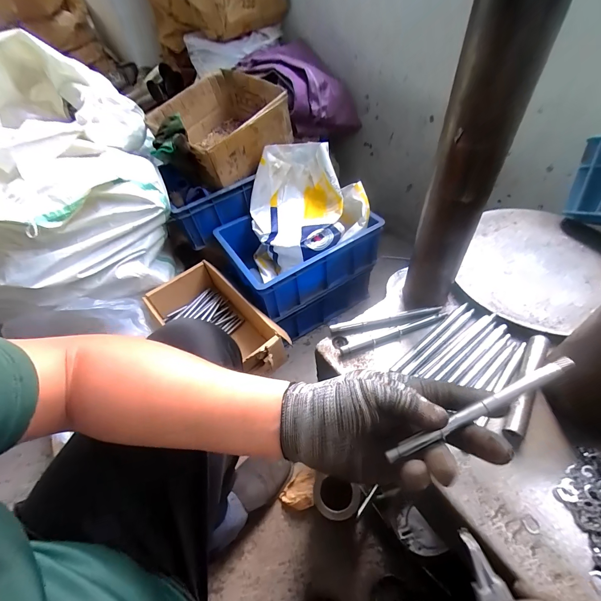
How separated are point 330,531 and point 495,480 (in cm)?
47.7

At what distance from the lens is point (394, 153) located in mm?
1156

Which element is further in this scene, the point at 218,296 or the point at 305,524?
the point at 218,296

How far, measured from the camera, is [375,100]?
105.5 cm

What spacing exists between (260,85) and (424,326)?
80.2 cm

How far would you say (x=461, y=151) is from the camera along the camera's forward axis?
0.974 ft

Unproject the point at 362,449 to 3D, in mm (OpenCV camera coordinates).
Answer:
(50, 121, 257)

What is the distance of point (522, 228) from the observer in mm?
531

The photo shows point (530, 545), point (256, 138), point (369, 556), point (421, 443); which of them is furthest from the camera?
point (256, 138)

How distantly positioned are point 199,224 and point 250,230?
14.2cm

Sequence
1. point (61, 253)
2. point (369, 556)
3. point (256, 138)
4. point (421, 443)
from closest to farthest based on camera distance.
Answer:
point (421, 443), point (369, 556), point (61, 253), point (256, 138)

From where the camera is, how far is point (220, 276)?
0.88m

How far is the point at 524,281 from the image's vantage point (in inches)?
18.07

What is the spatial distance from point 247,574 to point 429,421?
637 mm

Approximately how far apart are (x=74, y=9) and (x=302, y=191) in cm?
223.5

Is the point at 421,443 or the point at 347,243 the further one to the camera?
the point at 347,243

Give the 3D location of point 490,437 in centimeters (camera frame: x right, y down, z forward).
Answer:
(13.9, 10.0, 23.1)

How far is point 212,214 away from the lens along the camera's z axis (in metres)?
0.88

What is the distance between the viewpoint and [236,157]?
81.4 cm

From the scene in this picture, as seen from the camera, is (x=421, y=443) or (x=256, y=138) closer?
(x=421, y=443)

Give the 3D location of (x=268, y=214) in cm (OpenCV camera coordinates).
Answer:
(-9.7, -25.8, 95.0)

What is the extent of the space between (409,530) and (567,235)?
2.014 feet

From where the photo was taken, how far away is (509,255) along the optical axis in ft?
1.63
